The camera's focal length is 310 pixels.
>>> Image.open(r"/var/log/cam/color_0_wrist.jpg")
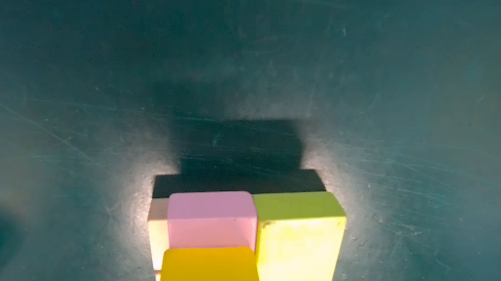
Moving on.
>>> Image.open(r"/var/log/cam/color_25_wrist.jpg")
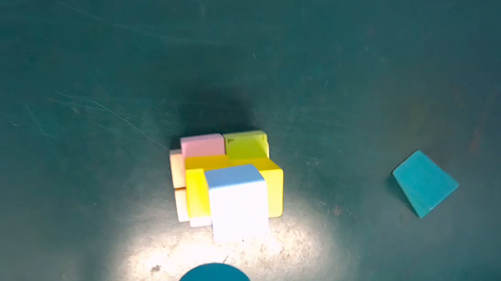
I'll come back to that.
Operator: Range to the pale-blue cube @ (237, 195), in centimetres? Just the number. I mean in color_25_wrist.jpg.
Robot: 16.5
